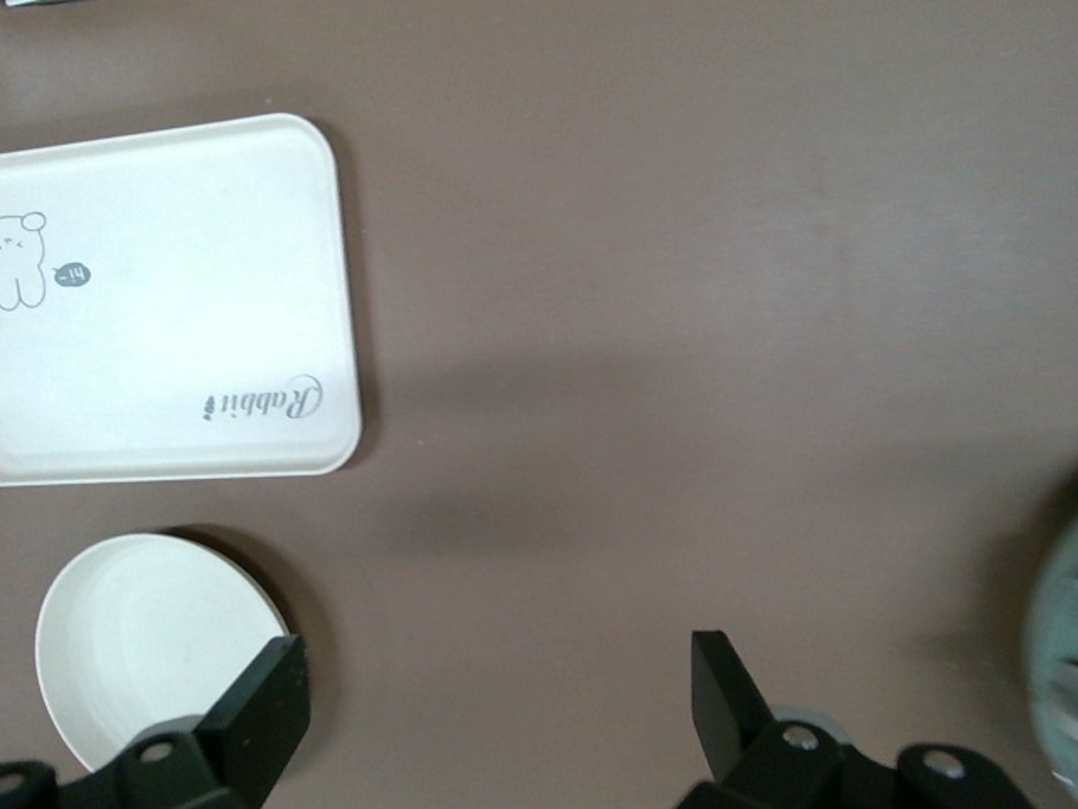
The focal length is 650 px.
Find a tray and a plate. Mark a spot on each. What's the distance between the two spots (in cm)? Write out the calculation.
Tray: pixel (177, 321), depth ≈ 42.3 cm
Plate: pixel (152, 622), depth ≈ 46.0 cm
Gap in the image plane ≈ 21.4 cm
Depth gap = 46.0 - 42.3 = 3.7 cm
Total distance = √(gap in the image plane² + depth gap²) = √(21.4² + 3.7²) = 21.7 cm
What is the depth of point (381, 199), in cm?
39.4
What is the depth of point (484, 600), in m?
0.415
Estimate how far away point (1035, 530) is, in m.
0.352
